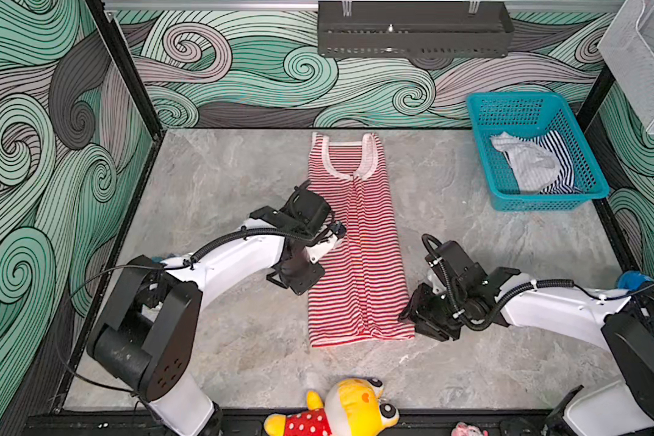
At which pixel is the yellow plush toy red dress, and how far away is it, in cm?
(353, 413), 71.7 cm
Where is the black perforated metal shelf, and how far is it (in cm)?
(473, 27), 97.0 cm
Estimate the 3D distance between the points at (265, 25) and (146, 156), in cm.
51.7
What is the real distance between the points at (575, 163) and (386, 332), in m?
0.615
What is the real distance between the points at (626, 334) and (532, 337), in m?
0.461
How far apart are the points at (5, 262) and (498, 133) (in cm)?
110.7
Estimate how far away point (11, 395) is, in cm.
74.4
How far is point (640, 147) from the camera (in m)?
1.023
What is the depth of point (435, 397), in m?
0.804
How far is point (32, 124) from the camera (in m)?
0.797
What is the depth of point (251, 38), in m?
1.061
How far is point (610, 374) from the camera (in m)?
0.828
